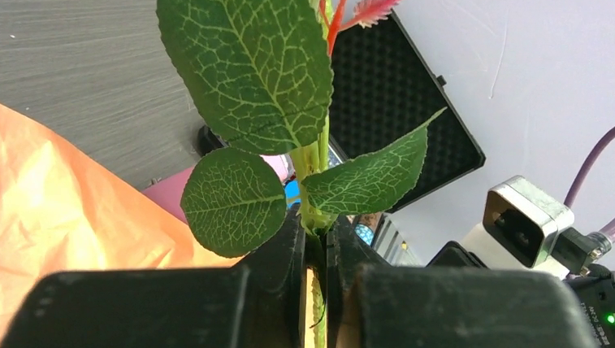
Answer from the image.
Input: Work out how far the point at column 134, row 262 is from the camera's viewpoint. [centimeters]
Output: It's roughly 34.5 centimeters from the lens.
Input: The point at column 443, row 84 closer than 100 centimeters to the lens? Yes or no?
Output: yes
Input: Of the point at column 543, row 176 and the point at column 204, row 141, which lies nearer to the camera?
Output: The point at column 204, row 141 is nearer the lens.
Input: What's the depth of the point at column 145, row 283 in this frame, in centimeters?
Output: The camera is 3.4 centimeters from the point at column 145, row 283.
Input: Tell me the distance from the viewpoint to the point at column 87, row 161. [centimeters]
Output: About 32.9 centimeters from the camera.
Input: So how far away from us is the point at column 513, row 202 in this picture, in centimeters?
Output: It's about 19.8 centimeters away.
